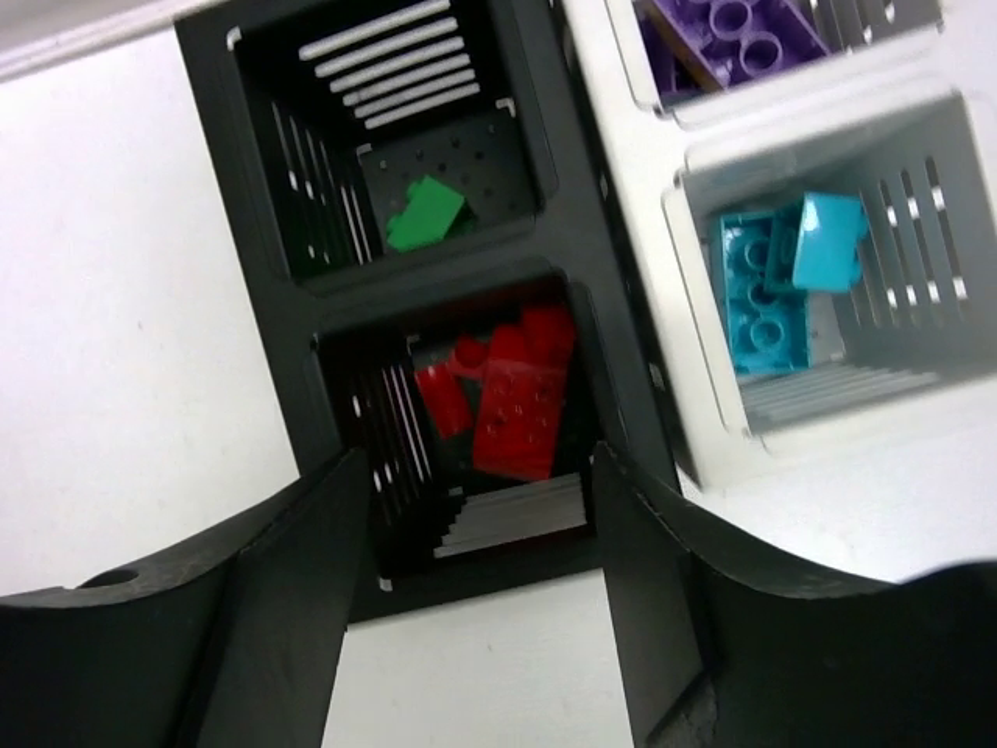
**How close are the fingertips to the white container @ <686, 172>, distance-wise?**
3.7 inches.

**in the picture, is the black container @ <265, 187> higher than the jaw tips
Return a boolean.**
True.

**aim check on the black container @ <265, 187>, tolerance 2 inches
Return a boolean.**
False

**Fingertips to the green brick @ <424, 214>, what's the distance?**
5.2 inches.

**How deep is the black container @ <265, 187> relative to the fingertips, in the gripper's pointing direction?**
3.0 inches.

